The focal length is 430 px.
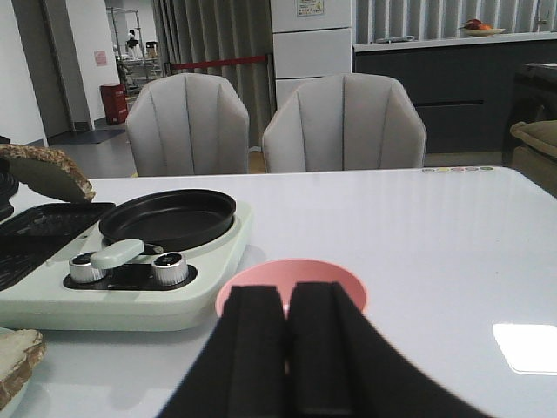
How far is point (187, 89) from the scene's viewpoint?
180.4 centimetres

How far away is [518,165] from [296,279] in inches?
55.86

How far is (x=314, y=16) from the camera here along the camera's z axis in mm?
3034

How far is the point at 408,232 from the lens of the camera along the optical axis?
0.613 metres

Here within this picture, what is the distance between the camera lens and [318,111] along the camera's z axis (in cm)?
133.9

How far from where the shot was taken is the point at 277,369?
8.0 cm

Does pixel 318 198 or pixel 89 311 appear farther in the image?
pixel 318 198

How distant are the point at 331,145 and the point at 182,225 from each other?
0.882 meters

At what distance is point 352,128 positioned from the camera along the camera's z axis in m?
1.328

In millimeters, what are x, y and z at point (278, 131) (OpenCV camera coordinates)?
(6, -206, 1295)

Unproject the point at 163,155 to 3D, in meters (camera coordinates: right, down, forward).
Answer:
(-0.470, -0.181, 1.784)

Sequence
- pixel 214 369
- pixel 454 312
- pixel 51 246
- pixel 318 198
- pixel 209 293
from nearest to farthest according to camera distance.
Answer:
pixel 214 369 → pixel 209 293 → pixel 454 312 → pixel 51 246 → pixel 318 198

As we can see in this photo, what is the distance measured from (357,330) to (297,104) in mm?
1287

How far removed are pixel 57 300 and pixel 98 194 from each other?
1.663 ft

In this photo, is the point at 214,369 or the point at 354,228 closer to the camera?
the point at 214,369

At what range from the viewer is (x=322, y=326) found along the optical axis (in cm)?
9.5

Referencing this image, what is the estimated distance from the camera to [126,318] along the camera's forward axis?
0.393 metres

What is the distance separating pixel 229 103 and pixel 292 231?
3.916ft

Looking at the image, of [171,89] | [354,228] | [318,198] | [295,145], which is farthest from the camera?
[171,89]

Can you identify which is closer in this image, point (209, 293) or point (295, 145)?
point (209, 293)

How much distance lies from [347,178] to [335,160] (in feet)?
1.658

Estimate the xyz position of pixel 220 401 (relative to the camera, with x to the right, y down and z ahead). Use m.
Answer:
(-0.009, 0.032, 0.069)

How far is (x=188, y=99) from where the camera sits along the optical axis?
1804 mm
